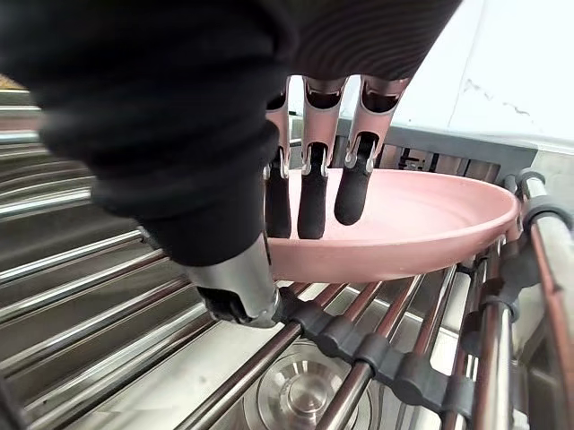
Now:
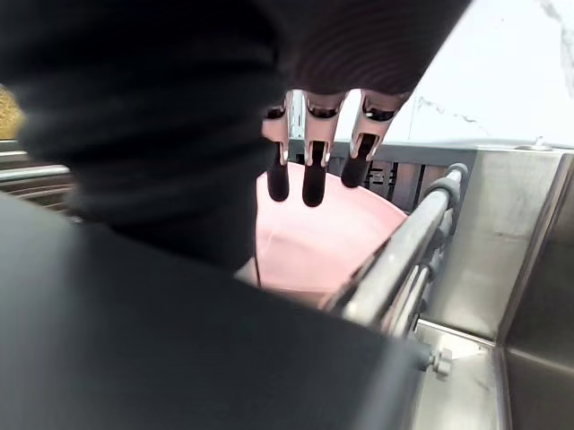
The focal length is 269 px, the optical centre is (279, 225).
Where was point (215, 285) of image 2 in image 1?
moved
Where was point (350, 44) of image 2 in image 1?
on the gripper
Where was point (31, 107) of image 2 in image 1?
on the gripper
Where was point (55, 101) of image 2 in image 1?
on the gripper
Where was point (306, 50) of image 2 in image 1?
on the gripper
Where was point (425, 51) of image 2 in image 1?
on the gripper
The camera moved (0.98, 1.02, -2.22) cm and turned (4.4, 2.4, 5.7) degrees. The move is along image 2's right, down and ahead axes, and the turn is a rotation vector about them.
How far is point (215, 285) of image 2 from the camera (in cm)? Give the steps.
Match in image 1: it moved, so can't triangulate
Estimated depth ≈ 4.7 cm
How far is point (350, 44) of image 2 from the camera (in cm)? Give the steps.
Match in image 1: it moves with the camera, so can't triangulate
Estimated depth ≈ 6.0 cm
